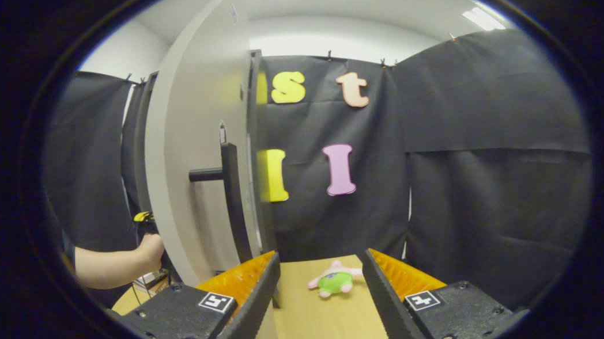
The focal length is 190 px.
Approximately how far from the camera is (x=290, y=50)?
3.619 feet

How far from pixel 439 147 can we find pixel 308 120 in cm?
73.7

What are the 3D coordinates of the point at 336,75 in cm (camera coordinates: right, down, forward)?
(21.6, -73.2, 110.0)

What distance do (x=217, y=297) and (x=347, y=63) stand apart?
1.452 metres

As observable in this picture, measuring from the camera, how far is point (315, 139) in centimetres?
103.4

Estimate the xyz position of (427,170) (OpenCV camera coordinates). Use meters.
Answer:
(0.647, -0.009, 0.804)

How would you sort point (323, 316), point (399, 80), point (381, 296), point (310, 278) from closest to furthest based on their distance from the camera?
point (381, 296) < point (323, 316) < point (310, 278) < point (399, 80)

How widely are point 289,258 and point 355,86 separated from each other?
1281mm

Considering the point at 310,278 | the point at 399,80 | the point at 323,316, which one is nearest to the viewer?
the point at 323,316

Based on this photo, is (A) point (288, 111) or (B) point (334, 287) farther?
(A) point (288, 111)

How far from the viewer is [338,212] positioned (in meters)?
0.963

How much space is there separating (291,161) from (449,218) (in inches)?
34.82

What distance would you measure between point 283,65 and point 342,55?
0.452m

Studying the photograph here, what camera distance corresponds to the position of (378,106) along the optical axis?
1036mm

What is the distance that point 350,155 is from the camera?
1.005m

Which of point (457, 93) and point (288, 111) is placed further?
point (288, 111)

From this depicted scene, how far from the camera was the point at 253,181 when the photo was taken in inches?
17.02

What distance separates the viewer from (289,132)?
1.042 m

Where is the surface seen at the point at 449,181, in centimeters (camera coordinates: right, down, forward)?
(67.6, 4.6, 65.7)

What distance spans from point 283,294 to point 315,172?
703 millimetres

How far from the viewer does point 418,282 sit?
6.9 cm

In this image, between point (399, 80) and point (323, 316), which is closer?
point (323, 316)

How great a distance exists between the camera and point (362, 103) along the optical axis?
1.061 metres
